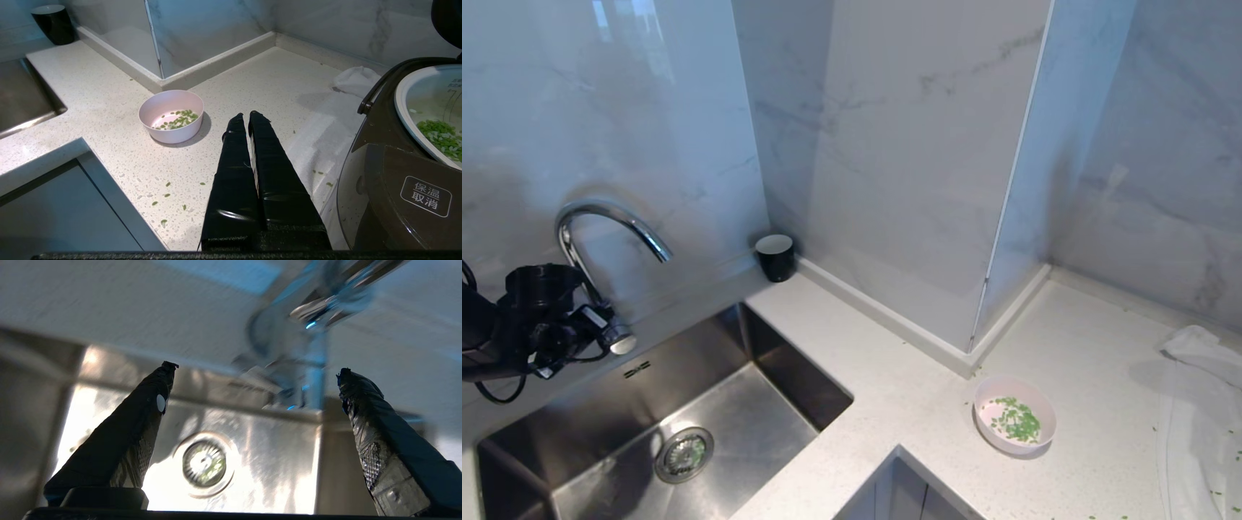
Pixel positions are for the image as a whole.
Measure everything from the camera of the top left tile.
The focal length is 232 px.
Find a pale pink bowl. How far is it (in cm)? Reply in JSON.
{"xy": [173, 135], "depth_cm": 39.2}
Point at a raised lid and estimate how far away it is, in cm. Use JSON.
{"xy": [447, 21], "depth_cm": 26.4}
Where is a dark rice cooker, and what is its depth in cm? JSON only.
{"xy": [397, 188], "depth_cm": 13.2}
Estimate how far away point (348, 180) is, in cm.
16.7
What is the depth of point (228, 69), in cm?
61.2
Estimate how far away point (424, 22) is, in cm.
46.1
